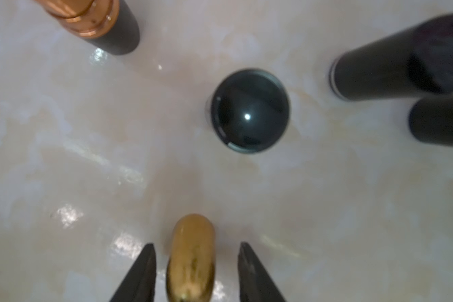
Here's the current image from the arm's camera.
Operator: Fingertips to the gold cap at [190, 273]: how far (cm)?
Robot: 2.2 centimetres.
